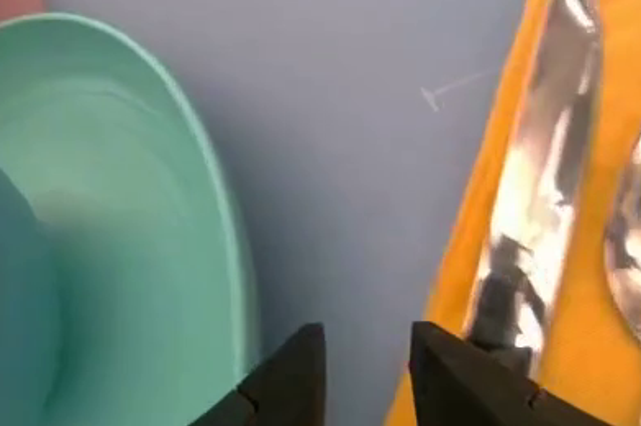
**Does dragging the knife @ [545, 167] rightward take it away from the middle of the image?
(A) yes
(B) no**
(A) yes

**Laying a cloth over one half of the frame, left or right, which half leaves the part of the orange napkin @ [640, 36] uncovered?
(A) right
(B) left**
(B) left

